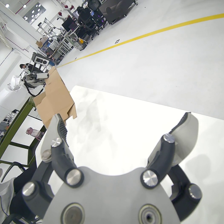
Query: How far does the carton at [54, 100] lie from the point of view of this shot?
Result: 37.6 centimeters.
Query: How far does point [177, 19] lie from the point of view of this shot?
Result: 131.1 centimeters.
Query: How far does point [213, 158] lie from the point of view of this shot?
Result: 16.7 centimeters.
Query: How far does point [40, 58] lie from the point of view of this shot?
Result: 44.9 centimeters.
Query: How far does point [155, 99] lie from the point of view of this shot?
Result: 100.8 centimeters.
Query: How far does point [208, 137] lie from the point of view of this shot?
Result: 18.3 centimeters.
